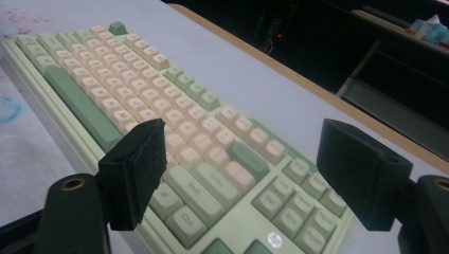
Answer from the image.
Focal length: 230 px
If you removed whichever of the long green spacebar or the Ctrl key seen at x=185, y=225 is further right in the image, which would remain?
The long green spacebar.
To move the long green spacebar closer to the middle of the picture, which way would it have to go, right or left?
Right.
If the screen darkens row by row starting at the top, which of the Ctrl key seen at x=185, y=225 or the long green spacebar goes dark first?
The long green spacebar.
